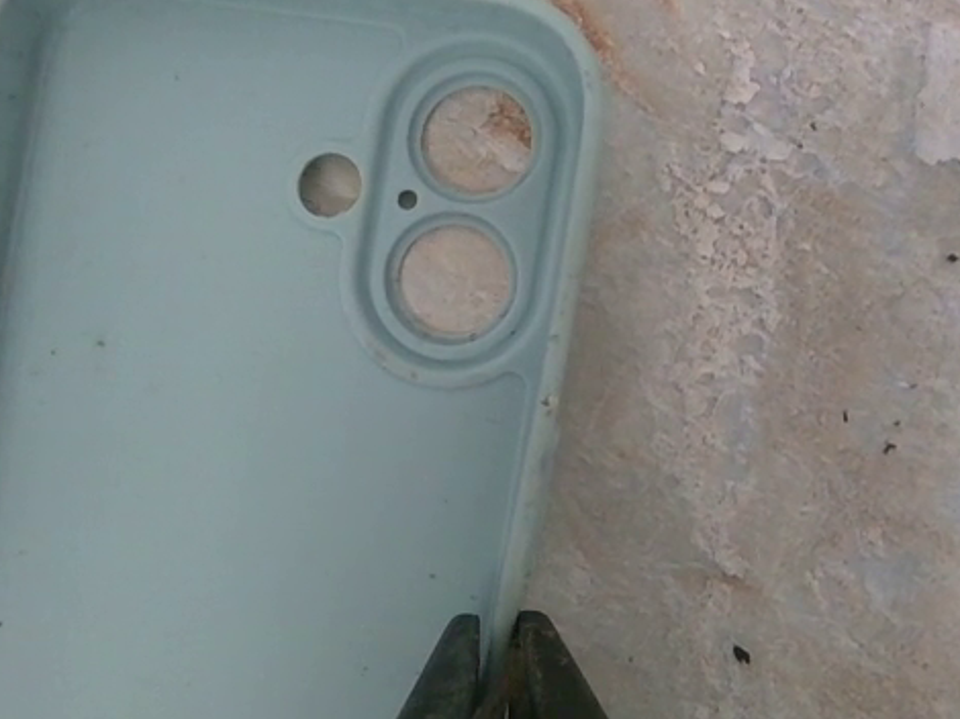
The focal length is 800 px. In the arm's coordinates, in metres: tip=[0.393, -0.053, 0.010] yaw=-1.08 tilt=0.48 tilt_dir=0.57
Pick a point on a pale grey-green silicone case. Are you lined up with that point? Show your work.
Pale grey-green silicone case: pixel (211, 497)
Where the gripper would land: (500, 656)
Gap right in the picture ≈ -0.037 m
Gap up in the picture ≈ 0.018 m
Picture right, in the arm's axes = (cos(yaw), sin(yaw)) = (cos(-1.08), sin(-1.08)) = (0.471, -0.882)
Picture up, in the arm's axes = (-sin(yaw), cos(yaw)) = (0.882, 0.471)
Move = gap right * picture right + gap up * picture up = -0.037 * (0.471, -0.882) + 0.018 * (0.882, 0.471) = (-0.002, 0.041) m
New position = tip + move = (0.393, -0.053) + (-0.002, 0.041) = (0.391, -0.012) m
Distance to move = sqrt((-0.002)^2 + 0.041^2) = 0.041 m
Lined up (within 0.02 m)? 0.041 >= 0.02, so no
